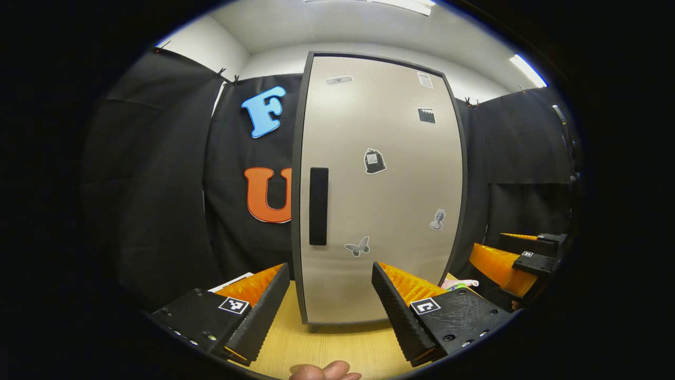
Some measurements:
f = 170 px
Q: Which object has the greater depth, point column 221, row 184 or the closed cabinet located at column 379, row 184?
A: Looks like point column 221, row 184.
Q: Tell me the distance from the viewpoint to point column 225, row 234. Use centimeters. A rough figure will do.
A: It's roughly 72 cm from the lens.
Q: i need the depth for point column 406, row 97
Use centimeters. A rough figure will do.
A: It's roughly 29 cm from the lens.
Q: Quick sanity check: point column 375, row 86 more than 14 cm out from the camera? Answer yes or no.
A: Yes.
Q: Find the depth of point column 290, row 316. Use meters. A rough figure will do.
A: It's about 0.45 m away.
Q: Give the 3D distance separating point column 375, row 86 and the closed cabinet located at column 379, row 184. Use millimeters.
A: Close to 237 mm.
